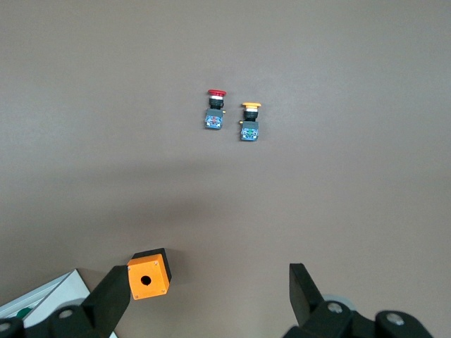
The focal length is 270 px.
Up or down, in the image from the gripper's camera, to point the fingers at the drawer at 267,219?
Not found
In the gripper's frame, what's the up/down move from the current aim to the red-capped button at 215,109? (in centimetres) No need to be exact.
Up: 14 cm
